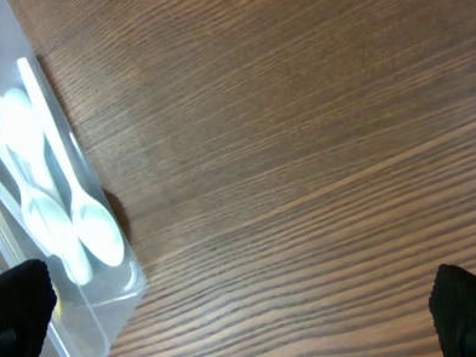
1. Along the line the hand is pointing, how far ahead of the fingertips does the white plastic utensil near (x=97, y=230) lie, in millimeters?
approx. 170 millimeters
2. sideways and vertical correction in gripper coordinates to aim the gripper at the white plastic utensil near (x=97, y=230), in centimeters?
11.1 centimeters left and 11.8 centimeters down
